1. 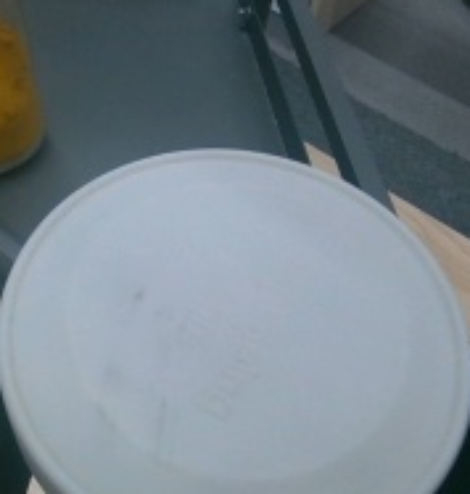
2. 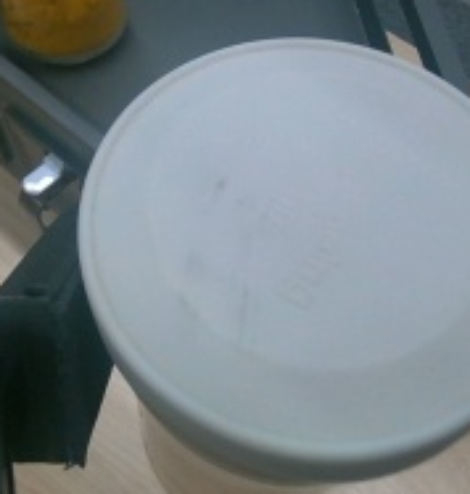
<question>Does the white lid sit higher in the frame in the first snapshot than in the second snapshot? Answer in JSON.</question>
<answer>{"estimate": "no"}</answer>
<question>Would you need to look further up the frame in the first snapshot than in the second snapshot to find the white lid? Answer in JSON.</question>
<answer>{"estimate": "no"}</answer>
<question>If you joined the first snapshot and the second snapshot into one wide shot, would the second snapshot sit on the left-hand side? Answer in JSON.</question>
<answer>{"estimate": "yes"}</answer>
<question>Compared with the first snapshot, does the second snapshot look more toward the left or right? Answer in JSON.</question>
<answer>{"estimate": "left"}</answer>
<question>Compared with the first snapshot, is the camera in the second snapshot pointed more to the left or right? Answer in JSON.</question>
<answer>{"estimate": "left"}</answer>
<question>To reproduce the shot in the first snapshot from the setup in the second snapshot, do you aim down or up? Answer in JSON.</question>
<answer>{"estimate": "up"}</answer>
